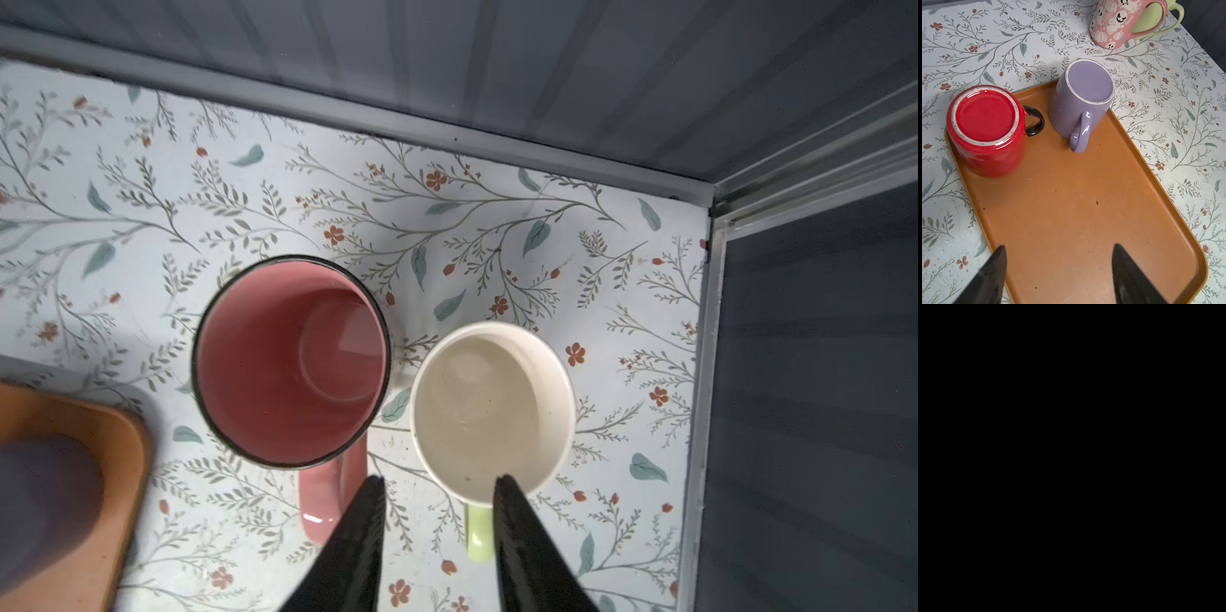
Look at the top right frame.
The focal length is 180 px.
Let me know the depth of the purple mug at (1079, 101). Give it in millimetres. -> about 238 mm
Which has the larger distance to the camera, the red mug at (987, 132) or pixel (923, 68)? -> pixel (923, 68)
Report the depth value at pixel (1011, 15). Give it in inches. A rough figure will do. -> about 15 in
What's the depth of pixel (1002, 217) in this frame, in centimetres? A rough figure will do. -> about 24 cm
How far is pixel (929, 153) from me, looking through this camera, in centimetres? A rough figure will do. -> about 24 cm
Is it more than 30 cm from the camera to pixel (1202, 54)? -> yep
